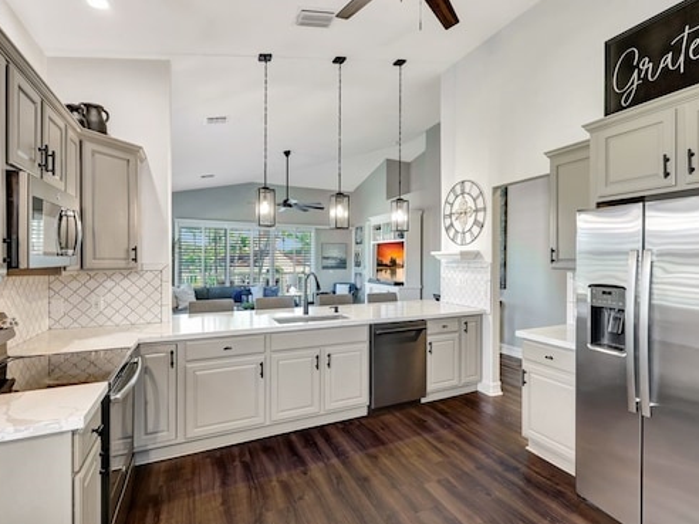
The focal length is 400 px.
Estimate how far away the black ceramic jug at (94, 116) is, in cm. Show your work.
Edges: (94, 103), (94, 131)
Actual size ≈ 20.1 cm
Size in the image = 131 − 103 = 28 px
Depth = focal length × actual size ÷ size in the image = 400 × 20.1 ÷ 28 = 287.1 cm
